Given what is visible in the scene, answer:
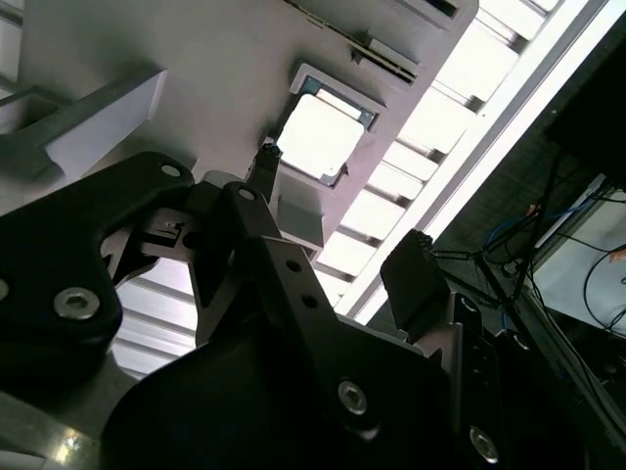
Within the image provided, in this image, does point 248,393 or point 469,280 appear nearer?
point 248,393

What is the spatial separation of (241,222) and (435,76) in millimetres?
184

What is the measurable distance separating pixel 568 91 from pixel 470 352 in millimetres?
1250

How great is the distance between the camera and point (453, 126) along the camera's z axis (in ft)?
0.832

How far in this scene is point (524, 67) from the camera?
23.4cm

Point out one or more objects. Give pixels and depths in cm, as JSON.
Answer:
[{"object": "grey tray", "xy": [195, 60], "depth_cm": 22.2}, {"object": "cpu", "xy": [319, 136], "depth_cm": 23.2}]

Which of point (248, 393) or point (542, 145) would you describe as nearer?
point (248, 393)

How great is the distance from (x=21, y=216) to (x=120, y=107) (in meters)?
0.128

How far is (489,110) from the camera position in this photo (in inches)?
9.76

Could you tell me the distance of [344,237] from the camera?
301 mm

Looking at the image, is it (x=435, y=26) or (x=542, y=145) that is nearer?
(x=435, y=26)

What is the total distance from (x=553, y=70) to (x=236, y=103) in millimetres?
194

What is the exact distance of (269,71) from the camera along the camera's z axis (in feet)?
0.742

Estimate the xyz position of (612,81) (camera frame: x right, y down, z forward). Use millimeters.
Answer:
(785, -394, 999)

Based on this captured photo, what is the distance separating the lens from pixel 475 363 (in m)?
0.088

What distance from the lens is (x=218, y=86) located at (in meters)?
0.230

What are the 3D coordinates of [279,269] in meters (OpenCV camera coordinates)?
(-0.007, 0.008, 0.083)

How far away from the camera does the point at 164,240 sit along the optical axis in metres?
0.100
